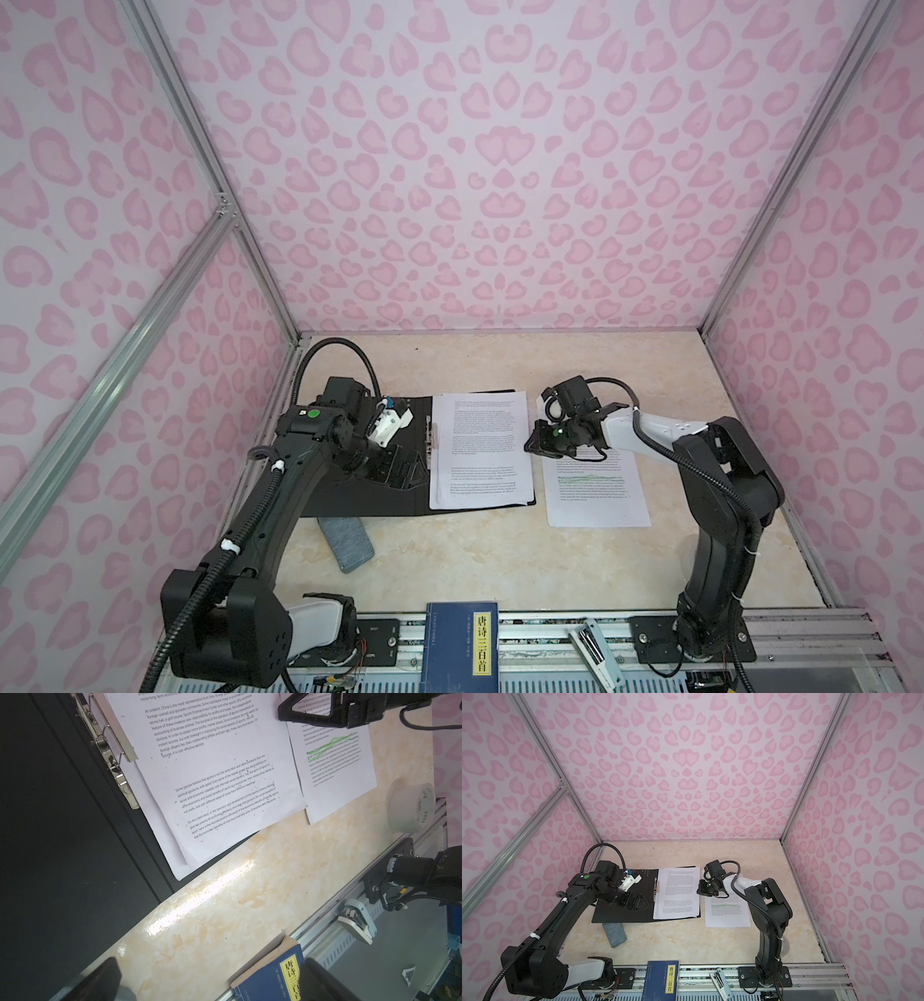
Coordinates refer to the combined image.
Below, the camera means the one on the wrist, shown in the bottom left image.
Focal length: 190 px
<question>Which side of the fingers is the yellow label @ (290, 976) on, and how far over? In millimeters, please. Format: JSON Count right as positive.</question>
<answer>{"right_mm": 140}</answer>
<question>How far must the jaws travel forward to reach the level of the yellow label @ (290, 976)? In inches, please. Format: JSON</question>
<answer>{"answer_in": 5.5}</answer>
